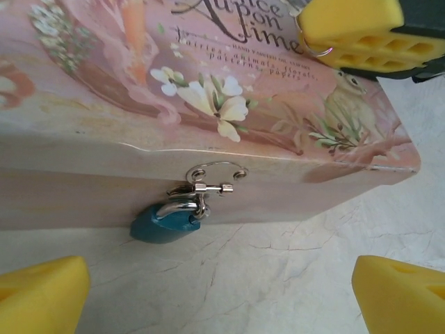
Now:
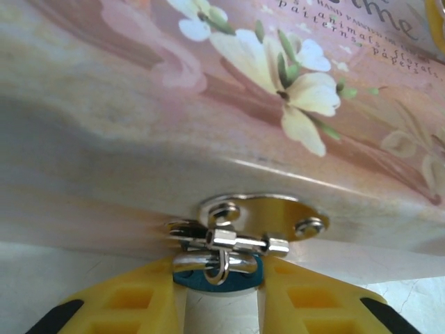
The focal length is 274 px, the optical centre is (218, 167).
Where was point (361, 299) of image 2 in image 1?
on the gripper
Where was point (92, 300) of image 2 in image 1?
on the gripper
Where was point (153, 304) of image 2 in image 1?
on the gripper
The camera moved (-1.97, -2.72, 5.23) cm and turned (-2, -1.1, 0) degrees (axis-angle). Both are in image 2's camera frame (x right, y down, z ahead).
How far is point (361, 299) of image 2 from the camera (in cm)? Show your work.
Match in image 1: it moves with the camera, so can't triangulate
Depth ≈ 6.2 cm
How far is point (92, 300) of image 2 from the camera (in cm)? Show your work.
Match in image 1: it moves with the camera, so can't triangulate
Depth ≈ 6.3 cm
